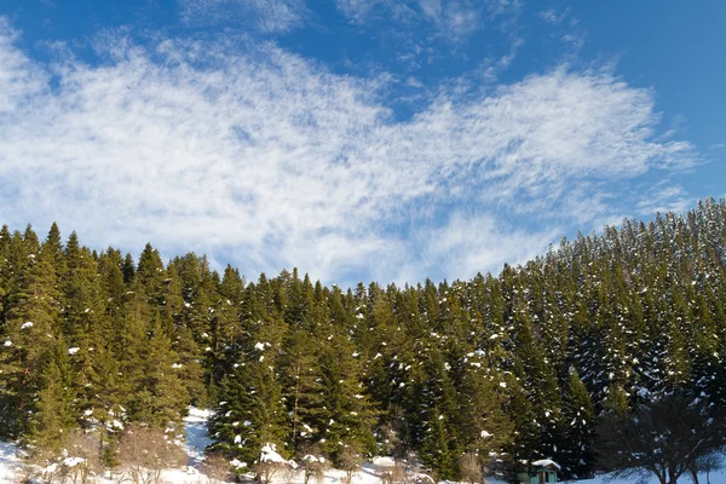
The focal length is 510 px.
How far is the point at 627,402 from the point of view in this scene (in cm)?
6681

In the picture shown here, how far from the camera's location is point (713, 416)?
46.5 metres

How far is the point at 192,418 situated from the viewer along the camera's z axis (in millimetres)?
65438

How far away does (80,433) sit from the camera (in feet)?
137

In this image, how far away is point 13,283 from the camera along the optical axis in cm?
6334

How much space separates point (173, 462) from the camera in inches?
1747

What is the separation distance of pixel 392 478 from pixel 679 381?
45544 millimetres

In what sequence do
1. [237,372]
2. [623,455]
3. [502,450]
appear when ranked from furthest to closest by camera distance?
[502,450]
[237,372]
[623,455]

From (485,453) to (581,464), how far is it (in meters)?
13.3

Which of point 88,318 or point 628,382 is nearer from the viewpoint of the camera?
point 88,318

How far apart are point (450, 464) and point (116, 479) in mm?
33333

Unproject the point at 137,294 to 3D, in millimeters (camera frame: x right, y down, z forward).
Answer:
(-34607, 8072, 77875)

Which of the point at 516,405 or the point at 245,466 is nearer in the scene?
the point at 245,466

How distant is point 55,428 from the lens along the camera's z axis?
3962 cm

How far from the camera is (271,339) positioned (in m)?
66.1

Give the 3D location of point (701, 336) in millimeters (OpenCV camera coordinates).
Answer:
(48117, 13514, 72250)

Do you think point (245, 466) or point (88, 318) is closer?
point (245, 466)

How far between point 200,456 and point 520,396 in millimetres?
40379

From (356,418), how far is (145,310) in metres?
37.2

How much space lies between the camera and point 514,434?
6319cm

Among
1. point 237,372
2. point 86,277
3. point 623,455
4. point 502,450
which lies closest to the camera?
point 623,455

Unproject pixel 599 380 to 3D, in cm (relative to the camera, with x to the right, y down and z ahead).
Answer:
(3552, 2080, 7625)

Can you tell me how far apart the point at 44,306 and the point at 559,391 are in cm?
6749
